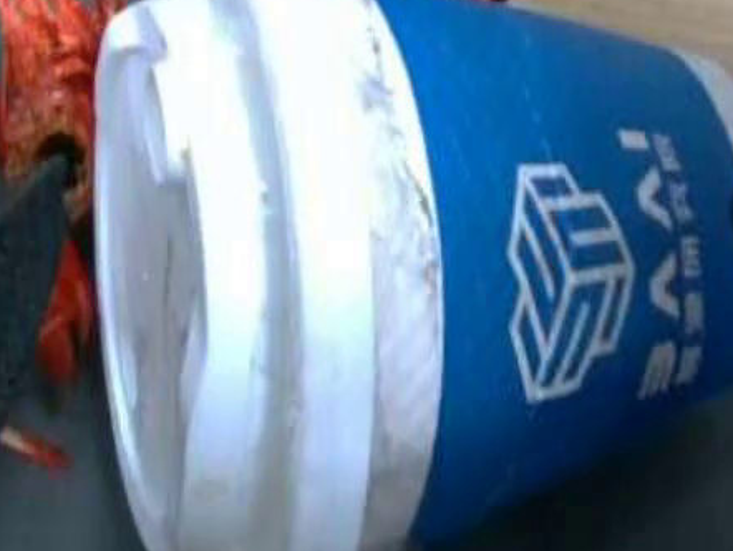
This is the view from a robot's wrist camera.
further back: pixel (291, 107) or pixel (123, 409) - pixel (123, 409)
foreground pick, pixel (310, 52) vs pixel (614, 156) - pixel (310, 52)
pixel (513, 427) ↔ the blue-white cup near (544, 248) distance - 0.020 meters
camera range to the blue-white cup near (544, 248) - 0.117 meters
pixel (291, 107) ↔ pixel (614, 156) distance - 0.056 meters
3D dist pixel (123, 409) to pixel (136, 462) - 0.007 meters
